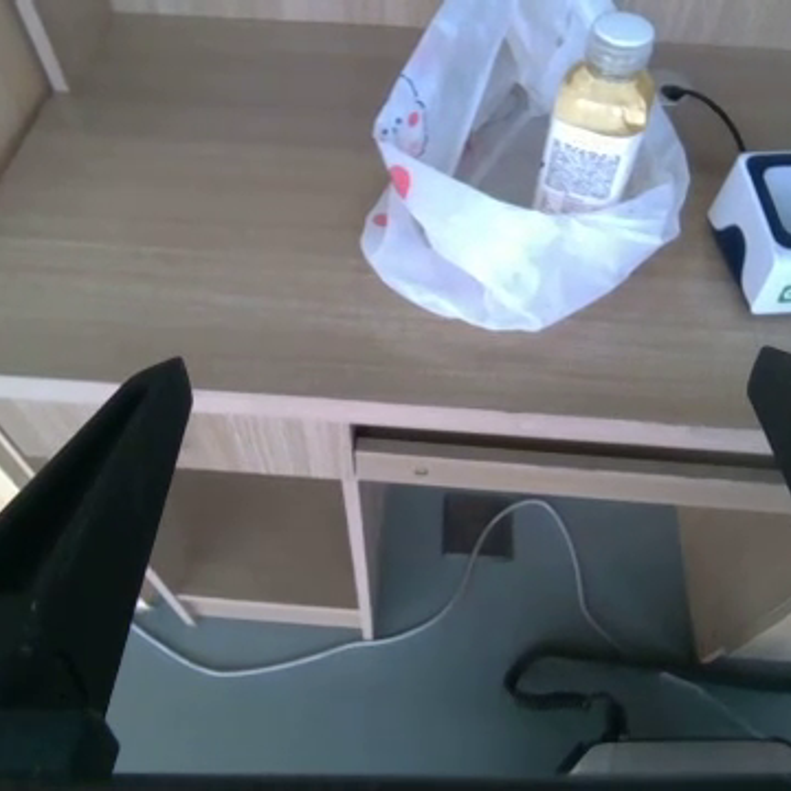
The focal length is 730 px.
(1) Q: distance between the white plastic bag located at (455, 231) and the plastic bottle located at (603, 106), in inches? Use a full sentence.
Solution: The white plastic bag located at (455, 231) and the plastic bottle located at (603, 106) sit about 4.7 inches from each other.
